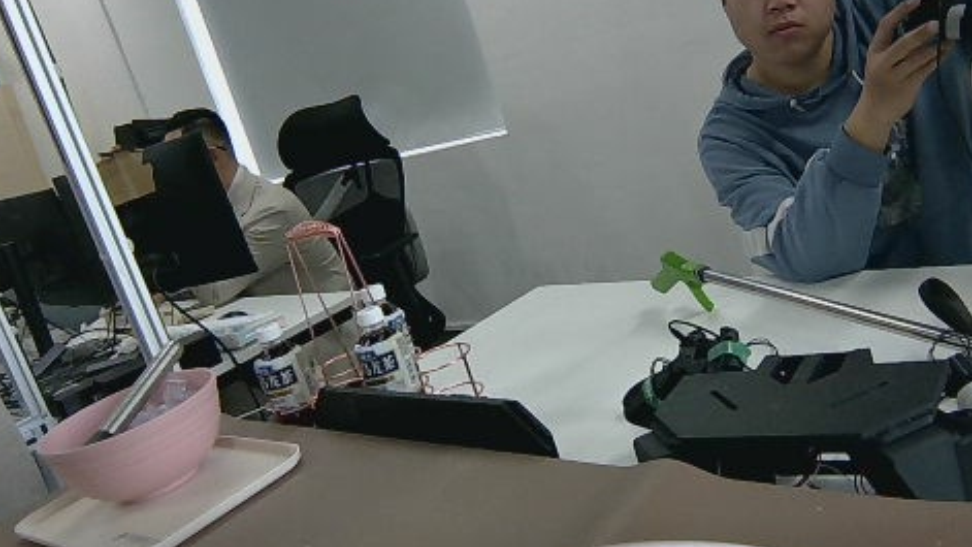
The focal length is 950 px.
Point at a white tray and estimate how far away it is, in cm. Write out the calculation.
Pixel: (120, 535)
Endpoints: (53, 546), (298, 459)
Apparent size = √((298 − 53)² + (546 − 459)²) = 260 px
Physical size ≈ 27.1 cm
Depth = focal length × physical size / apparent size = 950 × 27.1 / 260 = 99.0 cm
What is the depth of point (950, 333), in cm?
97.6
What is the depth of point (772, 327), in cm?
125.9
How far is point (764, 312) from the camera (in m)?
1.33
